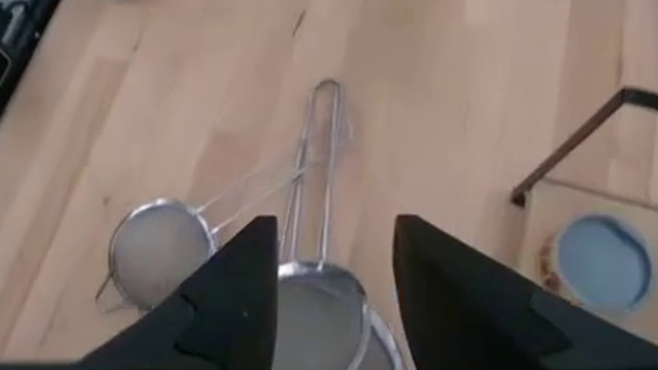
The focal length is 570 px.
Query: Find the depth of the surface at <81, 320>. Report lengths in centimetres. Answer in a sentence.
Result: The distance between the lens and the surface at <81, 320> is 43.1 centimeters.
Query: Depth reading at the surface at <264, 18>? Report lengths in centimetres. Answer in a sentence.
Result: Relative to the camera, the surface at <264, 18> sits at a depth of 51.9 centimeters.
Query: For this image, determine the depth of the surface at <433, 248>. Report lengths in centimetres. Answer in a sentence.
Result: Relative to the camera, the surface at <433, 248> sits at a depth of 8.7 centimeters.
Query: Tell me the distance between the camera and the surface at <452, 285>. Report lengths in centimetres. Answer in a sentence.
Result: From the viewpoint of this photo, the surface at <452, 285> is 7.8 centimeters away.
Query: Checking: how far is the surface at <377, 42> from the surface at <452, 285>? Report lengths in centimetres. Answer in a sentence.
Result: A string stretched from the surface at <377, 42> to the surface at <452, 285> would measure 46.1 centimeters.
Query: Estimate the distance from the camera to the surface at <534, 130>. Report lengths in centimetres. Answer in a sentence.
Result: The camera sees the surface at <534, 130> at a depth of 49.2 centimeters.
